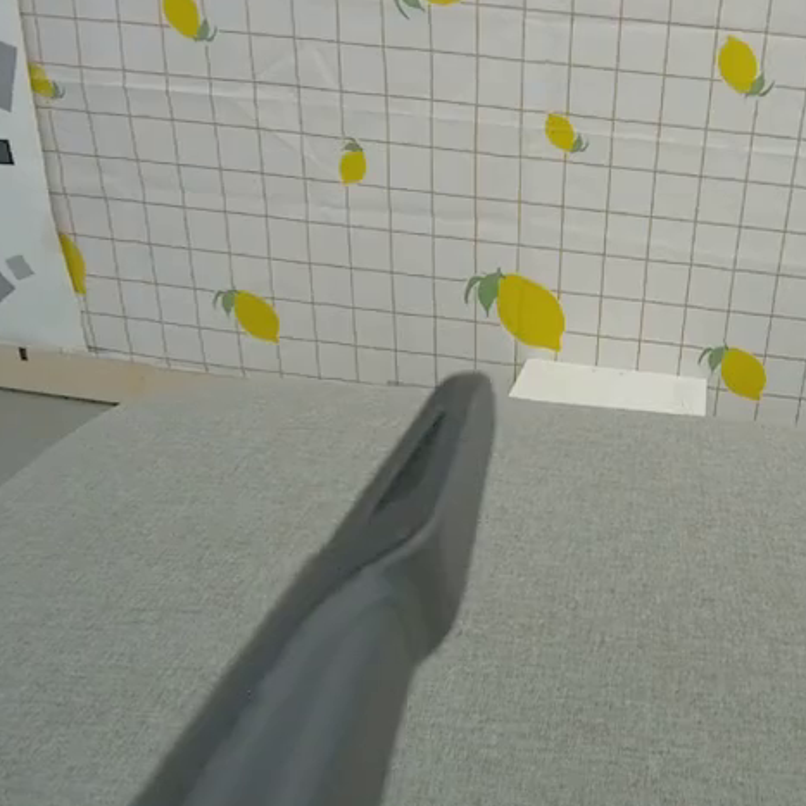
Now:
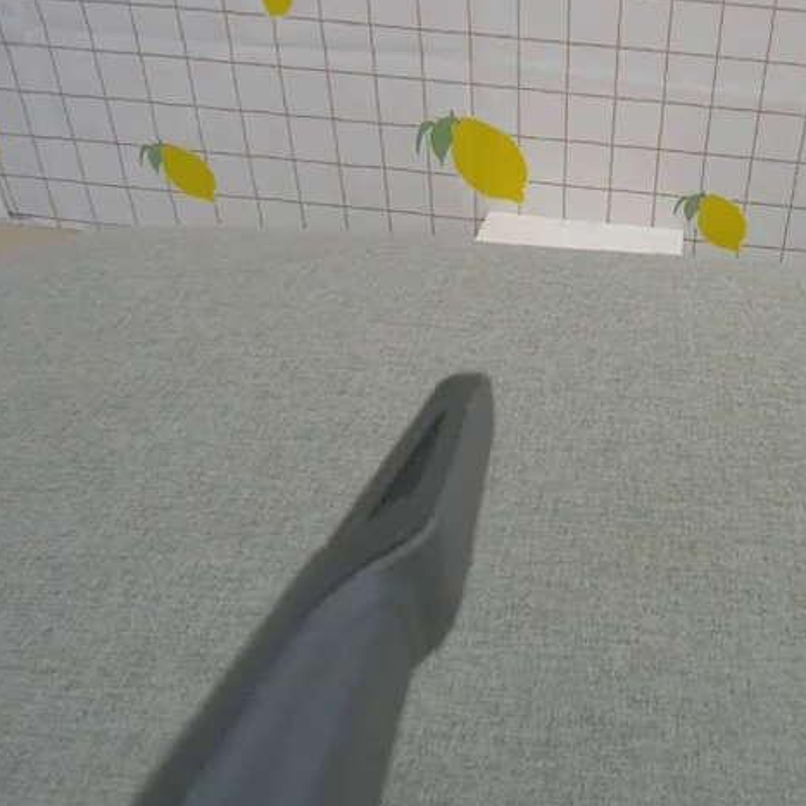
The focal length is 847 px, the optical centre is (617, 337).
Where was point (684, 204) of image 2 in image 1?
[708, 355]
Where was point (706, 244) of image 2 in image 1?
[728, 393]
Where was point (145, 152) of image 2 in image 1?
[220, 297]
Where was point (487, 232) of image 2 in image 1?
[527, 378]
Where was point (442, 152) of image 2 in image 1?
[488, 304]
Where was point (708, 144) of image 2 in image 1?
[731, 302]
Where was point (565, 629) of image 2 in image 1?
[610, 740]
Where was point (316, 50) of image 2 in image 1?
[382, 213]
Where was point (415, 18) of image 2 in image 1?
[471, 188]
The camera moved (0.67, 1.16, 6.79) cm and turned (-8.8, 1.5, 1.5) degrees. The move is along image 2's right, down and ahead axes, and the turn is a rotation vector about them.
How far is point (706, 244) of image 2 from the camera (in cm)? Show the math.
Same point in image 1: (728, 393)
Lens distortion: small
Without the rotation = (728, 393) rotated by (8.8, -1.5, -1.5) degrees = (705, 260)
Parallax in y = 260 - 244 = 16 px
Pixels from centre = 260 - 337 = -77 px
Depth = (focal length · move down - pixels from centre · move ahead) / parallax = (847 · 1.16 - (-77) · 6.79) / 16 = (982.52 - (-522.83)) / 16 = 1505.35 / 16 = 94.1 cm
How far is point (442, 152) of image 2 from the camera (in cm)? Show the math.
Same point in image 1: (488, 304)
Lens distortion: small
Without the rotation = (488, 304) rotated by (8.8, -1.5, -1.5) degrees = (460, 175)
Parallax in y = 175 - 152 = 23 px
Pixels from centre = 175 - 337 = -162 px
Depth = (focal length · move down - pixels from centre · move ahead) / parallax = (847 · 1.16 - (-162) · 6.79) / 23 = (982.52 - (-1099.98)) / 23 = 2082.5 / 23 = 90.5 cm
